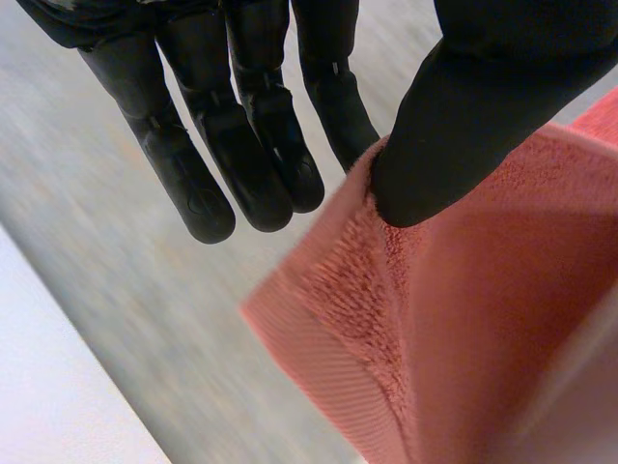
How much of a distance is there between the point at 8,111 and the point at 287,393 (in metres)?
0.631

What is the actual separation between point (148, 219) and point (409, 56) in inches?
19.98

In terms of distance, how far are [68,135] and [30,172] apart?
0.082 m

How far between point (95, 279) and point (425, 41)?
2.177 feet

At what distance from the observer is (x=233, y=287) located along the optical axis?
1.897ft

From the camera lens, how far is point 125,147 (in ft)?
1.983

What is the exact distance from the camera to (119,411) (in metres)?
0.530

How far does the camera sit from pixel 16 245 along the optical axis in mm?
575

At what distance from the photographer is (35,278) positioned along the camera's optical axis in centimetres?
56.1

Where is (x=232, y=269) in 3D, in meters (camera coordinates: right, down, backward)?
(-0.119, 0.052, -0.582)

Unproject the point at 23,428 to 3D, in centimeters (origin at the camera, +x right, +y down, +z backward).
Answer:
(-39.6, 26.8, -52.0)

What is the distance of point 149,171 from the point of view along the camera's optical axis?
1.967 ft

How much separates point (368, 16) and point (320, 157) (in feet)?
0.873

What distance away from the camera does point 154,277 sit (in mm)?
577

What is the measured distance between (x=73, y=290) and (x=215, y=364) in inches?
9.63

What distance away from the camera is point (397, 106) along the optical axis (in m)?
0.625

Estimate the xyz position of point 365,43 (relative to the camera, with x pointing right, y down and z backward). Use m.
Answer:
(0.094, -0.325, -0.640)

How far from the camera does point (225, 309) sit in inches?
22.58

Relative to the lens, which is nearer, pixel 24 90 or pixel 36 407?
pixel 36 407
